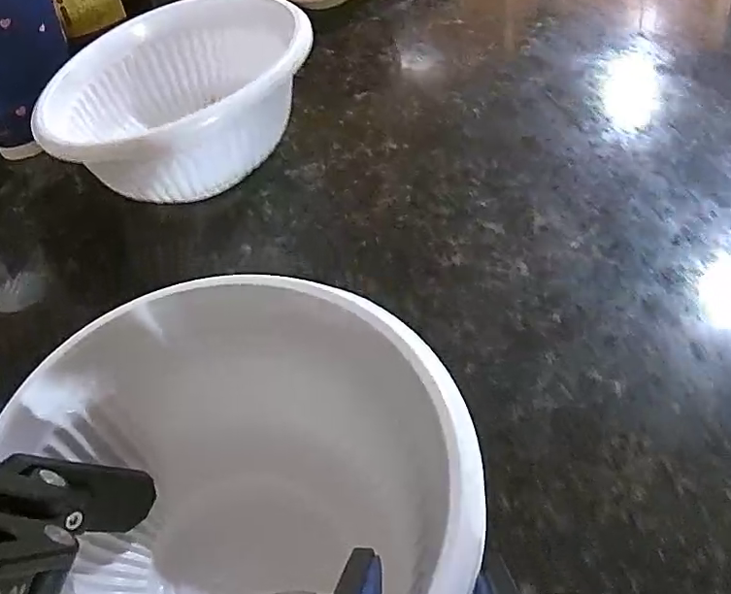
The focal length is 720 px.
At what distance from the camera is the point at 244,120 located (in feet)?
0.921

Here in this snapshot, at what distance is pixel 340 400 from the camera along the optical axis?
0.582 ft

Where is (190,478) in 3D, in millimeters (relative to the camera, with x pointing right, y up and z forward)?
(-49, -49, 191)

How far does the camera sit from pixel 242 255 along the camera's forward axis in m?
0.300

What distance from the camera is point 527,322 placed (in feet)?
0.836

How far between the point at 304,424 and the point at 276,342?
0.023m

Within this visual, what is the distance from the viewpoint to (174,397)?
7.35 inches

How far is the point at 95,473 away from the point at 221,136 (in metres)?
0.160

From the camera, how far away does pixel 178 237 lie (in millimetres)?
314

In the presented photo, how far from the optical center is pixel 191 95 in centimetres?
36.2

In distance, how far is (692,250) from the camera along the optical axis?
26.8 centimetres

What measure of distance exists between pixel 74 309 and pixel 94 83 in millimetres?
116

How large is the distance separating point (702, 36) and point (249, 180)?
0.274m

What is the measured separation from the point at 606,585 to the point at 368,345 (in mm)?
100

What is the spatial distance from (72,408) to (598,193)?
0.734 feet

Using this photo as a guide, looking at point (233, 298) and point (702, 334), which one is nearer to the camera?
point (233, 298)

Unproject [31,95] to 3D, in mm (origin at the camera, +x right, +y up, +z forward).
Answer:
(-185, 115, 361)

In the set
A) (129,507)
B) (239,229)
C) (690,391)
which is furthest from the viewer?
(239,229)

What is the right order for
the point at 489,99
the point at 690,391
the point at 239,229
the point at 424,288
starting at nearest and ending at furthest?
the point at 690,391, the point at 424,288, the point at 239,229, the point at 489,99

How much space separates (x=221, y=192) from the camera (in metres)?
0.330

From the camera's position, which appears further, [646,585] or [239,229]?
[239,229]

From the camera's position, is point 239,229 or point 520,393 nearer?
point 520,393

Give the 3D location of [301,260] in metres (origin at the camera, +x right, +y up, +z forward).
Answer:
(-0.026, 0.015, 0.292)
